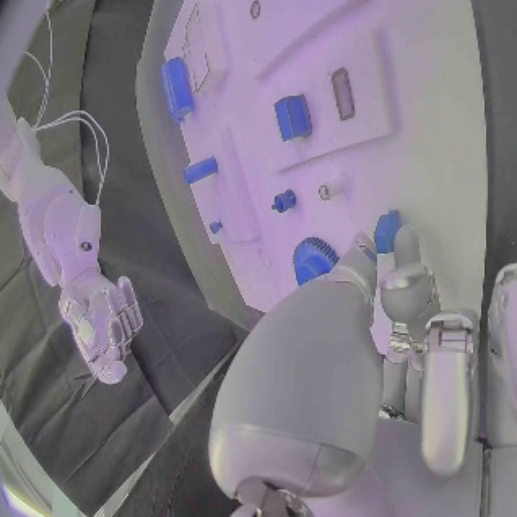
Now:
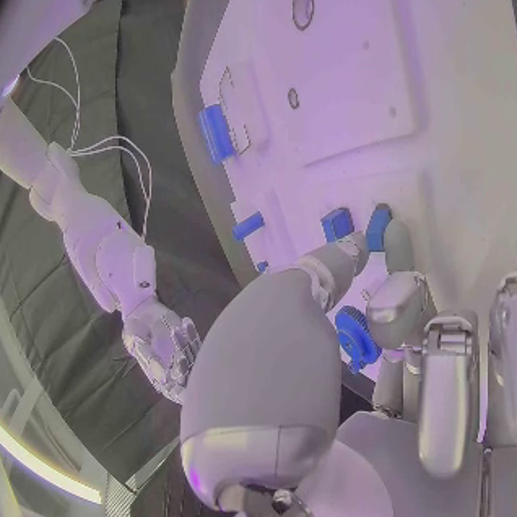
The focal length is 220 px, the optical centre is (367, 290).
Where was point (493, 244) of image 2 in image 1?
[453, 84]
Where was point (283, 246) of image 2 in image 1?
[236, 190]
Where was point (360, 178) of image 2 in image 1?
[315, 60]
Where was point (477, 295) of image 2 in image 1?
[444, 152]
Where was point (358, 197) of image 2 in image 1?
[313, 80]
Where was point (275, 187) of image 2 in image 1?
[230, 124]
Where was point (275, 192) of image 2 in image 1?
[230, 129]
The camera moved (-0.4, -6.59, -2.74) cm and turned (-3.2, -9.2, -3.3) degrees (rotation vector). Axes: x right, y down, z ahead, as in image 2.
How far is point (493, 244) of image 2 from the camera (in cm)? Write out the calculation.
Same point in image 1: (453, 84)
Lens distortion: too large to triangulate
Estimated depth ~ 10.3 cm
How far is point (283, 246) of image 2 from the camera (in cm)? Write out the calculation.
Same point in image 1: (236, 190)
Lens distortion: too large to triangulate
Estimated depth ~ 25.3 cm
